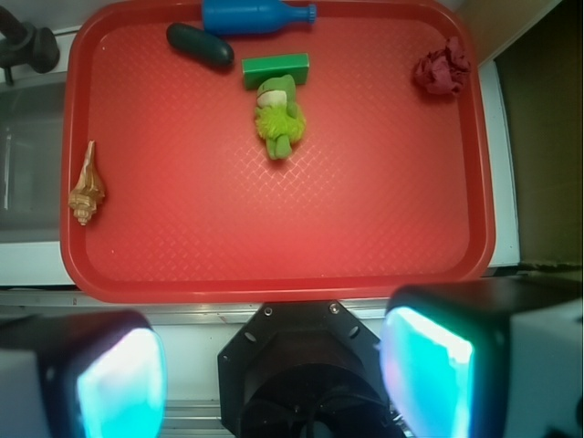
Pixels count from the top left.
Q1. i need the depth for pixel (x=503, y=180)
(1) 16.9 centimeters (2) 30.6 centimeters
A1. 2

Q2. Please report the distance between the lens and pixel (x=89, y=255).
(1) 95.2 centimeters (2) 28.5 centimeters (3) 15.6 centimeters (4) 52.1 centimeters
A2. 2

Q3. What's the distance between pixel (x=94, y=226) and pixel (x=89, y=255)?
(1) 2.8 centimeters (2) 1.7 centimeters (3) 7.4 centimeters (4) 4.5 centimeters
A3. 1

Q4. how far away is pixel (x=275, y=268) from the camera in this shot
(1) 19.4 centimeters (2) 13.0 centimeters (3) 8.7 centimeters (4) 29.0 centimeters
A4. 4

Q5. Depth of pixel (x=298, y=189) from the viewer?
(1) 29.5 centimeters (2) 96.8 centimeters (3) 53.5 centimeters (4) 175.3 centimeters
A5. 1

